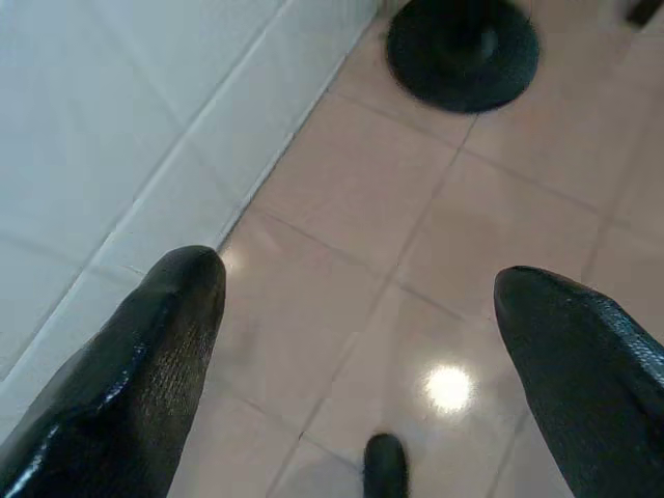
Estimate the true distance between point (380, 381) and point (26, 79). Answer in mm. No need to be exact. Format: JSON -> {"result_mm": 579}
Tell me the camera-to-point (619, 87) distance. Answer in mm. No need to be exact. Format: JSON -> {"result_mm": 795}
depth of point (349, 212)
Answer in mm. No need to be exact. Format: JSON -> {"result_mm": 763}
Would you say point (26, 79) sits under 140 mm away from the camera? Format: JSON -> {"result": false}
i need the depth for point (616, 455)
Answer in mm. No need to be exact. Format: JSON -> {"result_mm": 63}
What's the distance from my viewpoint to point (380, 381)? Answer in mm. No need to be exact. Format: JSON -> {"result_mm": 672}
